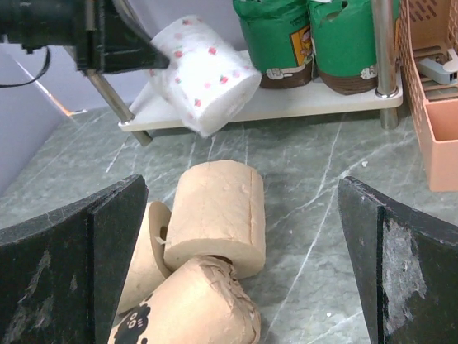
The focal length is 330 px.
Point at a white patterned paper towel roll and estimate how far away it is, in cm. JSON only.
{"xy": [210, 81], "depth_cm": 37.6}
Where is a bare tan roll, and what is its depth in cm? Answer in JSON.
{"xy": [200, 306], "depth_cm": 28.2}
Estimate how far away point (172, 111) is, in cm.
59.1
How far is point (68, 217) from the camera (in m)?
0.093
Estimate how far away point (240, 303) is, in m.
0.302
